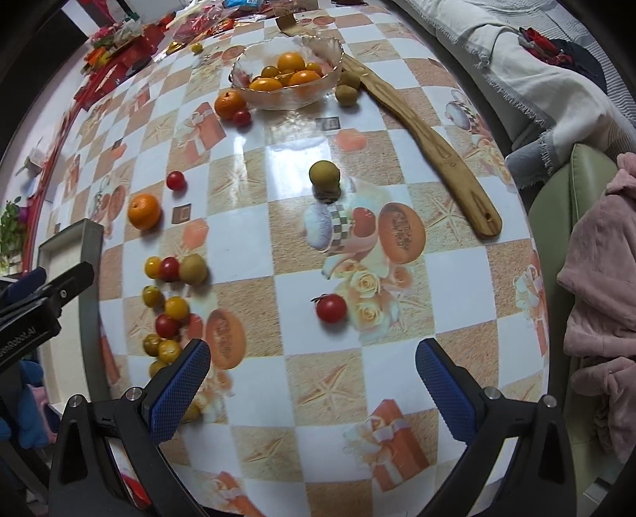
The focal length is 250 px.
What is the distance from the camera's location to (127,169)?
0.250 m

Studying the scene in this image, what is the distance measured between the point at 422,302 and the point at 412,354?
0.141 feet

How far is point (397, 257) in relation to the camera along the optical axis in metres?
0.191

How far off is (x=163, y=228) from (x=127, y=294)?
8.8 centimetres

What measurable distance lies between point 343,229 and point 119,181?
316 millimetres

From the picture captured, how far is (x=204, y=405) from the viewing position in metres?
0.191

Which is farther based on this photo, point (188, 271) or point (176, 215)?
point (176, 215)

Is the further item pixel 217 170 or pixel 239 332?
pixel 217 170

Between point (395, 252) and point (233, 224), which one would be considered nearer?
point (395, 252)

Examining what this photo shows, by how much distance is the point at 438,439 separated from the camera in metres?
0.160

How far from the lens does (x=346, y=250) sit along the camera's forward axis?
7.75 inches

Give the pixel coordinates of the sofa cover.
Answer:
[536, 75]

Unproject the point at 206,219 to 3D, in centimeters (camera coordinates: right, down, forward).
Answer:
(-10.1, -5.0, 21.7)

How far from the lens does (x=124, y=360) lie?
208mm

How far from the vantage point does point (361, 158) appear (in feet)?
0.684

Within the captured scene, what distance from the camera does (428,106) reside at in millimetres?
203

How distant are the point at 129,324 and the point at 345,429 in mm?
247

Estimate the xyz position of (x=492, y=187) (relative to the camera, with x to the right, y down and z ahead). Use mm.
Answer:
(176, -82, 181)
